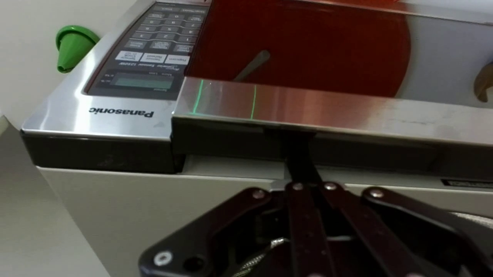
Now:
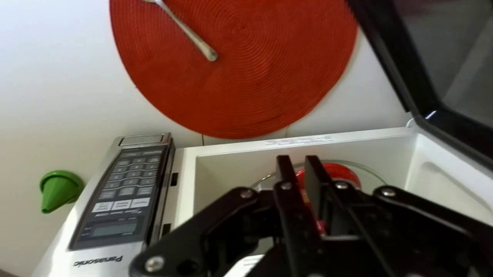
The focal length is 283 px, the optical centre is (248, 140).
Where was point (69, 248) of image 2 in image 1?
[84, 92]
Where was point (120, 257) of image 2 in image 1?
[150, 112]
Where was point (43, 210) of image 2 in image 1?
[59, 67]
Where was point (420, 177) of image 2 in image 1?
out of view
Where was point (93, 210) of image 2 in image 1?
[117, 57]
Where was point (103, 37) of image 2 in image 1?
out of view
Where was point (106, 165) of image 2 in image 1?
[134, 14]
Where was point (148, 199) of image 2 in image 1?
[187, 58]
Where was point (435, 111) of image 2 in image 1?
out of view
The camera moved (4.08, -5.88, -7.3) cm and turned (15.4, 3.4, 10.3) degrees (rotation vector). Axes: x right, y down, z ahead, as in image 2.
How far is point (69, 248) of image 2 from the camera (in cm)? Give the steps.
Same point in image 1: (84, 92)
Lens distortion: small
Corrected for the turn = (84, 92) rotated by (-15.4, -3.4, -10.3) degrees = (61, 201)
Parallax in y = 201 - 248 = -47 px
Pixels from centre = 201 - 140 = 61 px
Depth = (focal length × move down - pixels from centre × move ahead) / parallax = (283 × (-5.88) - 61 × (-7.3)) / (-47) = (-1664.04 - (-445.3)) / (-47) = -1218.74 / (-47) = 25.9 cm
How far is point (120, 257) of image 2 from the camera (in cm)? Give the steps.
Same point in image 1: (150, 112)
Lens distortion: small
Corrected for the turn = (150, 112) rotated by (-15.4, -3.4, -10.3) degrees = (132, 209)
Parallax in y = 209 - 257 = -48 px
Pixels from centre = 209 - 140 = 69 px
Depth = (focal length × move down - pixels from centre × move ahead) / parallax = (283 × (-5.88) - 69 × (-7.3)) / (-48) = (-1664.04 - (-503.7)) / (-48) = -1160.34 / (-48) = 24.2 cm
